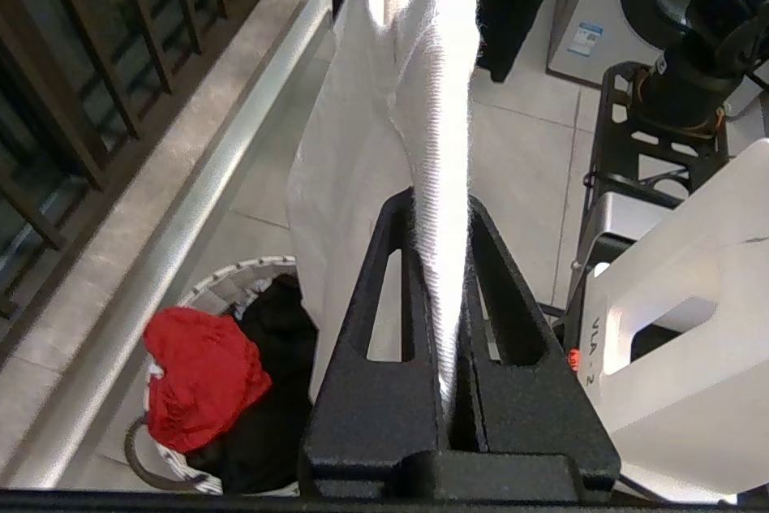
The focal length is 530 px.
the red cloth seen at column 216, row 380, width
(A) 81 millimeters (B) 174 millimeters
B
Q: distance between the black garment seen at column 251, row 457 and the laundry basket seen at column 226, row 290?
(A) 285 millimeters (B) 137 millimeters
A
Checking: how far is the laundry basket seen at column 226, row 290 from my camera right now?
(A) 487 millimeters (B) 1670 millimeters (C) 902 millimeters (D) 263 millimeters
C
